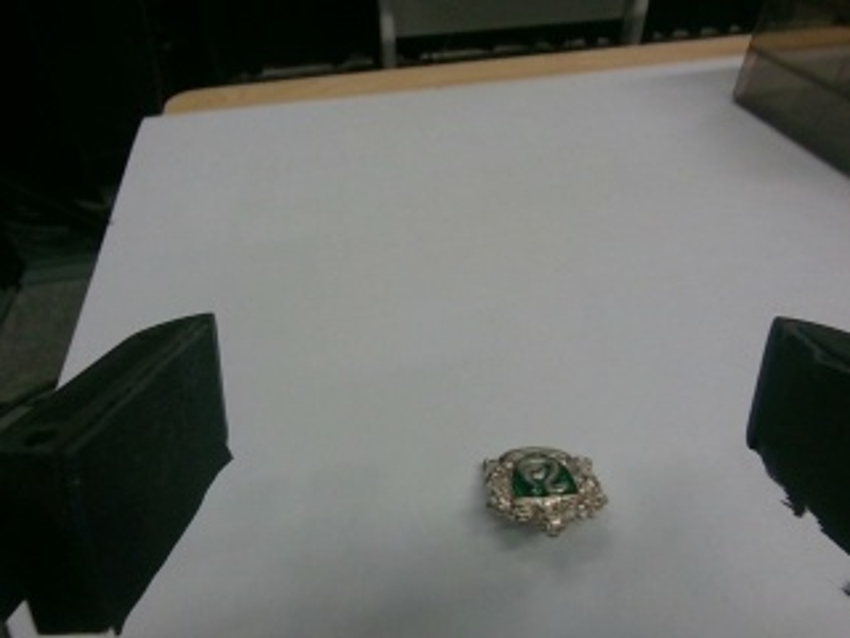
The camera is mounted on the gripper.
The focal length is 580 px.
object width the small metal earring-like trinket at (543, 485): 3.2 cm
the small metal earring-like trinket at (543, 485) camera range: 16.8 cm
